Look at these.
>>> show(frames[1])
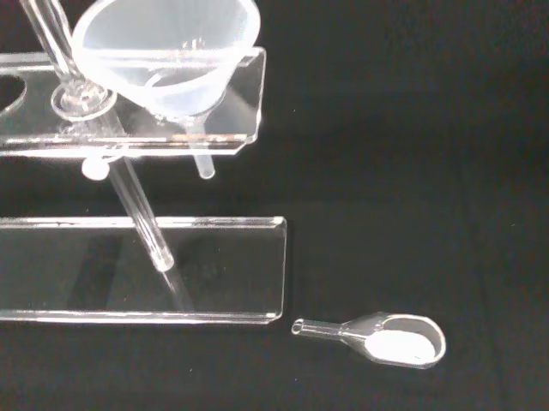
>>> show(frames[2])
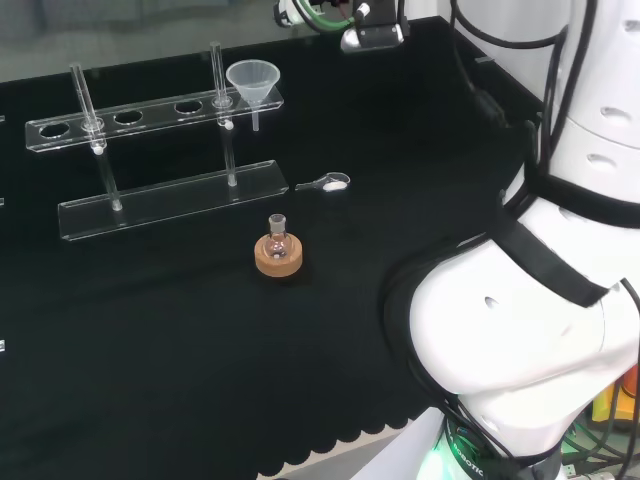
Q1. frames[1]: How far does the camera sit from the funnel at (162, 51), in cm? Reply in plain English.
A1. Around 28.2 centimeters.

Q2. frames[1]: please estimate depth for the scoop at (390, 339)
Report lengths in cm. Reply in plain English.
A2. Its depth is about 37.5 centimeters.

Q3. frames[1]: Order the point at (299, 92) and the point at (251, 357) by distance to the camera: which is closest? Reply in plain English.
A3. The point at (251, 357), it seems.

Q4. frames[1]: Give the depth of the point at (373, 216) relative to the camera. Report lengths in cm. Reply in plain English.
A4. Around 45.0 centimeters.

